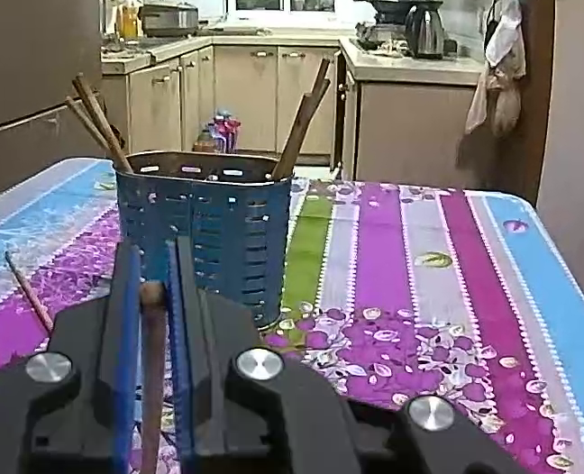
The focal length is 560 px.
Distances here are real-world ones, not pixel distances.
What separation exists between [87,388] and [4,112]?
1142 mm

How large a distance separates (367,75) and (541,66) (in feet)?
1.948

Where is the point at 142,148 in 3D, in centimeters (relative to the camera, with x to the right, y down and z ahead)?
(-58.0, -34.3, 208.0)

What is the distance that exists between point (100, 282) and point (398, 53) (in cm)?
188.6

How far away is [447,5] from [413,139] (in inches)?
44.23

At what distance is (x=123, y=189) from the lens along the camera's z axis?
18.03 inches

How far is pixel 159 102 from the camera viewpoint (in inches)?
88.12

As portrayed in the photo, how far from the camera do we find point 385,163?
1905 mm

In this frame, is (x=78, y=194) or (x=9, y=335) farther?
(x=78, y=194)

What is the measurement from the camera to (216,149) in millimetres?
2931

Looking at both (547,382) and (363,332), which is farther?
(363,332)

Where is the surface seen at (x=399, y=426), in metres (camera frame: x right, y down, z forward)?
(0.017, 0.028, 0.079)

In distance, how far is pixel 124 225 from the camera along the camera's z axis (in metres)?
0.472

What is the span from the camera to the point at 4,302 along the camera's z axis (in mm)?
492

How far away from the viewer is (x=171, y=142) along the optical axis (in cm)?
248.3

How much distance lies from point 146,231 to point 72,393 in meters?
0.398

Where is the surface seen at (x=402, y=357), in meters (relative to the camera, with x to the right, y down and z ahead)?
(0.099, 0.106, 0.470)

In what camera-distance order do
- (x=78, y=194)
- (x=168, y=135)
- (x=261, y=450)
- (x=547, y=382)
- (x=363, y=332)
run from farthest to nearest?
1. (x=168, y=135)
2. (x=78, y=194)
3. (x=363, y=332)
4. (x=547, y=382)
5. (x=261, y=450)

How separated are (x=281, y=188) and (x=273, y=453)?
1.251 ft

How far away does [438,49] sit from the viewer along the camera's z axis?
2.108 m

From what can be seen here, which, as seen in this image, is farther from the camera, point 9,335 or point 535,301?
point 535,301

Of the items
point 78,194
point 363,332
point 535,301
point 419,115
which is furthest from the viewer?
point 419,115

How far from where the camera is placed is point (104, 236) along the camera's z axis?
65.0 centimetres
